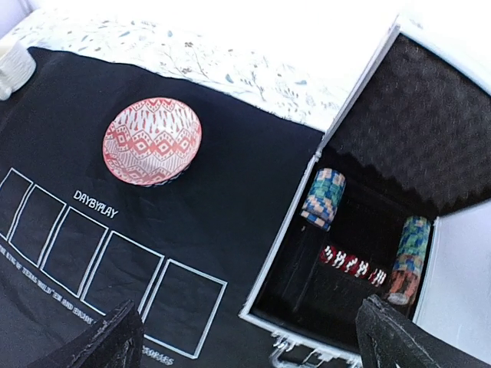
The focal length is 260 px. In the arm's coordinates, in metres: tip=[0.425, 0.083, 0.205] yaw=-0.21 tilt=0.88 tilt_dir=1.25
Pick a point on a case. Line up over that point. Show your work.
Case: at (401, 134)
Spot straight below the gripper: (228, 304)
Gap right in the image ≈ 0.153 m
Gap up in the image ≈ 0.136 m
Image right, in the arm's axes = (cos(yaw), sin(yaw)) = (cos(-0.21), sin(-0.21)) = (0.978, -0.208)
Image up, in the arm's axes = (-sin(yaw), cos(yaw)) = (0.208, 0.978)
Move = gap right × image right + gap up × image up = 0.153 × (0.978, -0.208) + 0.136 × (0.208, 0.978) = (0.178, 0.101) m
New position = tip + move = (0.425, 0.083) + (0.178, 0.101) = (0.603, 0.184) m
Distance to move = √(0.178² + 0.101²) = 0.205 m
Already lined up (within 0.02 m)? 0.205 ≥ 0.02, so no
